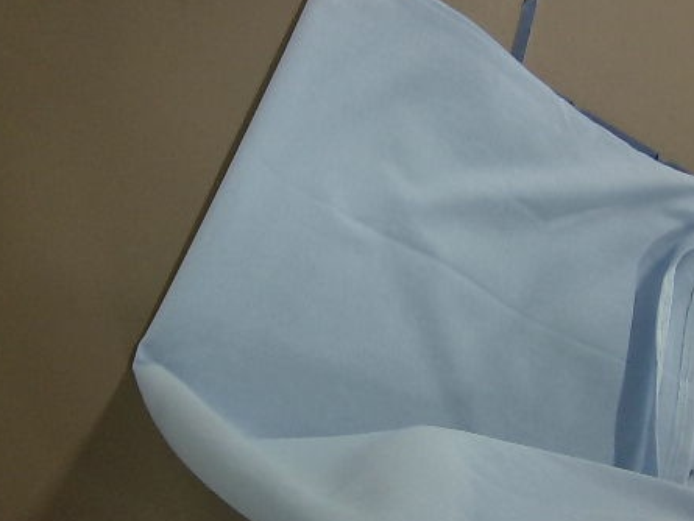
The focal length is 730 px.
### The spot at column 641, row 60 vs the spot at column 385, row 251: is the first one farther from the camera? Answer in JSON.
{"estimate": true}

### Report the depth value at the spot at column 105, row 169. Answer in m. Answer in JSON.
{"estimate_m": 0.355}

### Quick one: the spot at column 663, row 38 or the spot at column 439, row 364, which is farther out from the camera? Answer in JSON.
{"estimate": "spot at column 663, row 38"}

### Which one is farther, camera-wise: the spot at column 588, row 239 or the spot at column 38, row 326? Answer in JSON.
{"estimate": "spot at column 588, row 239"}

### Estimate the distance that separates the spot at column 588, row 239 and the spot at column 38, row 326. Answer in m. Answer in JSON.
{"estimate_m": 0.325}

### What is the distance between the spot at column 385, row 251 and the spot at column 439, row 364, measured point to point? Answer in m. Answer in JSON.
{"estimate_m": 0.069}

